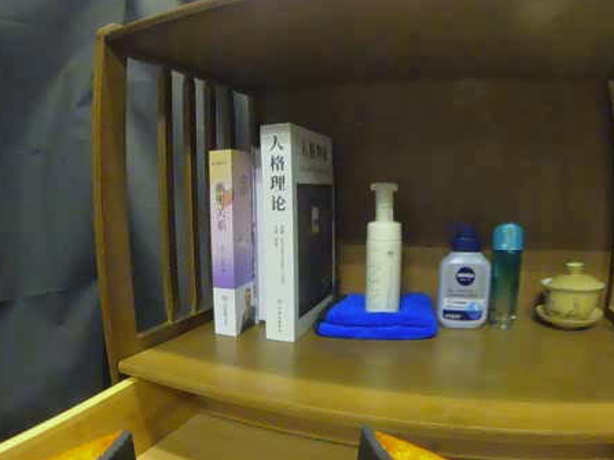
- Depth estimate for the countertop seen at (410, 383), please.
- around 14.2 inches
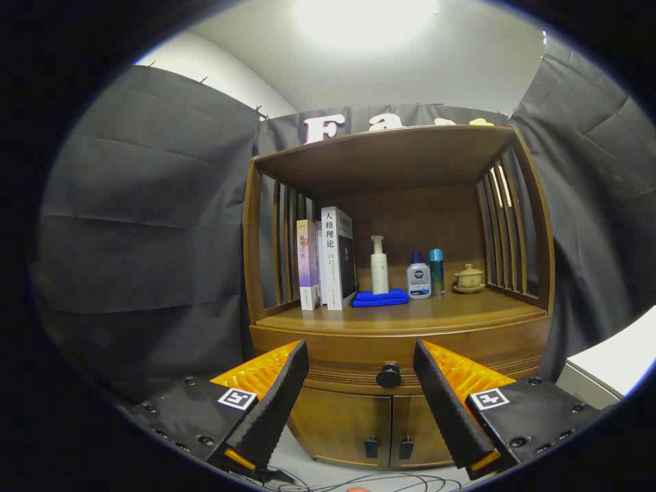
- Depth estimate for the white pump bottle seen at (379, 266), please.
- around 16.8 inches
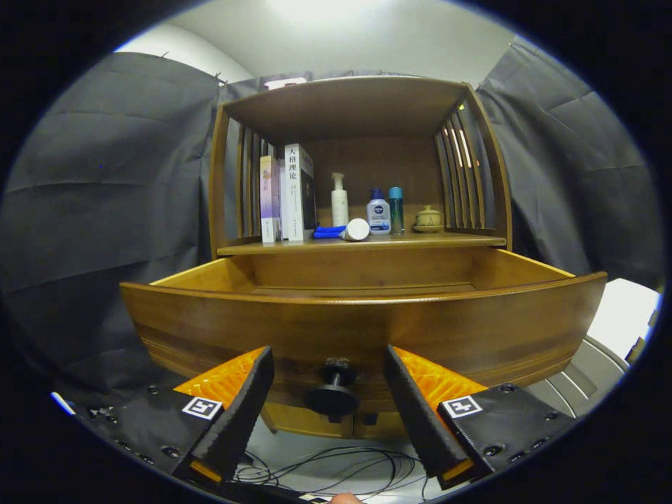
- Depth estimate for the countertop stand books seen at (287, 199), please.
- around 20.0 inches
